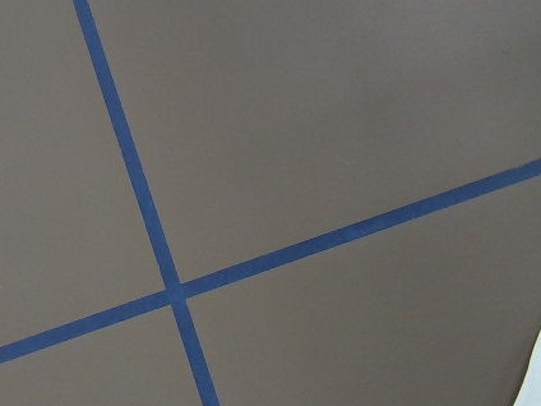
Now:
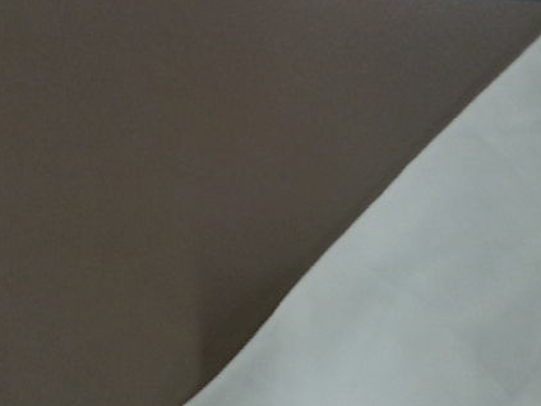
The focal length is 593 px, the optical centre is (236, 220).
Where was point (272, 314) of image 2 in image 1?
[525, 368]
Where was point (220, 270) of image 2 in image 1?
[488, 353]
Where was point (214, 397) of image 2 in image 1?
out of view
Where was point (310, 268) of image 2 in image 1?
[535, 337]
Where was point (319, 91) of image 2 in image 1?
[504, 243]
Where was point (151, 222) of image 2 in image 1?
[445, 340]
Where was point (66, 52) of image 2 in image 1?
[373, 269]
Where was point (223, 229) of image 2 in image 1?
[482, 331]
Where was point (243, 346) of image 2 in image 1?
[515, 389]
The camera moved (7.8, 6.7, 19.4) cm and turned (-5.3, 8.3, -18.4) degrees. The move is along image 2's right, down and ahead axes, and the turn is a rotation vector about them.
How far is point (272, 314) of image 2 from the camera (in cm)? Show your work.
Match in image 1: (525, 368)
Lens distortion: small
Corrected for the turn = (525, 368) rotated by (5.3, -8.3, 18.4) degrees = (374, 370)
Parallax in x = 374 - 272 = 102 px
Pixels from centre = 374 - 236 = 138 px
Depth = (focal length · move right - pixels from centre · move ahead) / parallax = (593 · 7.8 - 138 · 19.4) / 102 = (4625.4 - 2677.2) / 102 = 1948.2 / 102 = 19.1 cm
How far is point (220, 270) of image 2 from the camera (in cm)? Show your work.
Match in image 1: (488, 353)
Lens distortion: small
Corrected for the turn = (488, 353) rotated by (5.3, -8.3, 18.4) degrees = (347, 347)
Parallax in x = 347 - 220 = 127 px
Pixels from centre = 347 - 236 = 111 px
Depth = (focal length · move right - pixels from centre · move ahead) / parallax = (593 · 7.8 - 111 · 19.4) / 127 = (4625.4 - 2153.4) / 127 = 2472 / 127 = 19.5 cm
